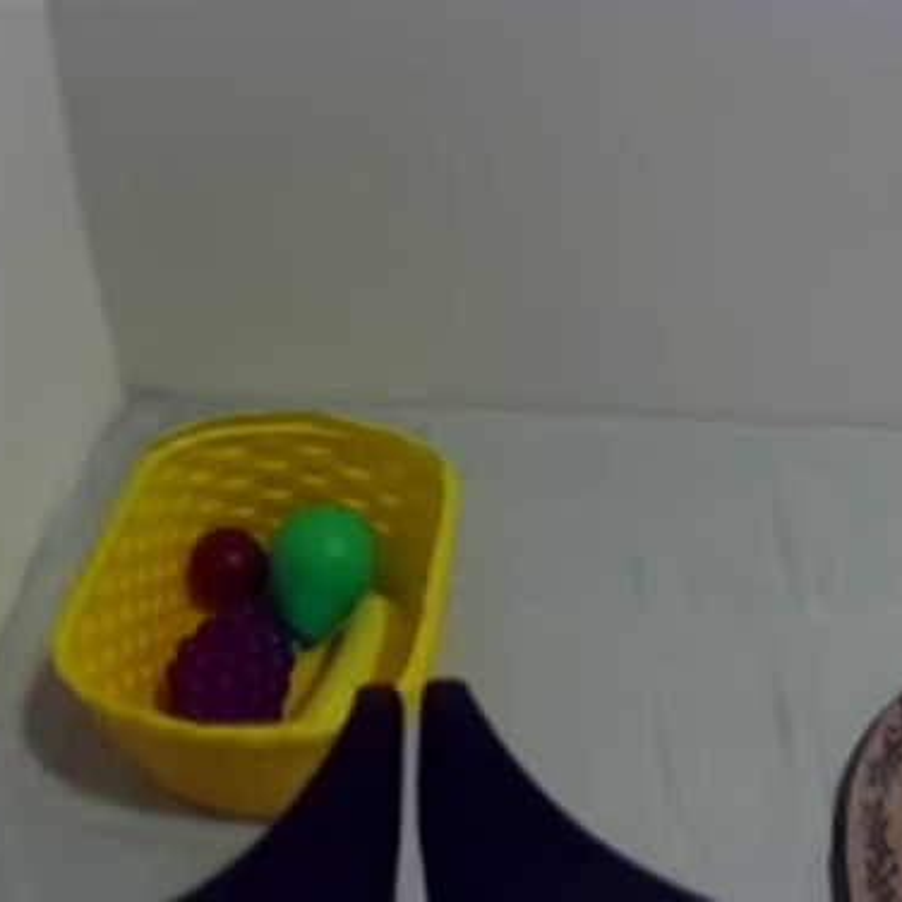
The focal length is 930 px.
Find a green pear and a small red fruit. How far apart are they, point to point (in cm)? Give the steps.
Green pear: pixel (322, 564), depth ≈ 52.5 cm
Small red fruit: pixel (224, 564), depth ≈ 54.8 cm
Difference in the image plane ≈ 6.1 cm
Depth difference = 54.8 - 52.5 = 2.3 cm
Total distance = √(difference in the image plane² + depth difference²) = √(6.1² + 2.3²) = 6.5 cm
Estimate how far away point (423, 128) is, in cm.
60.7
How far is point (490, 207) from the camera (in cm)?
63.7
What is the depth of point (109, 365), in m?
0.730
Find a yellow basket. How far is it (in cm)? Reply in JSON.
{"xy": [116, 641], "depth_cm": 48.1}
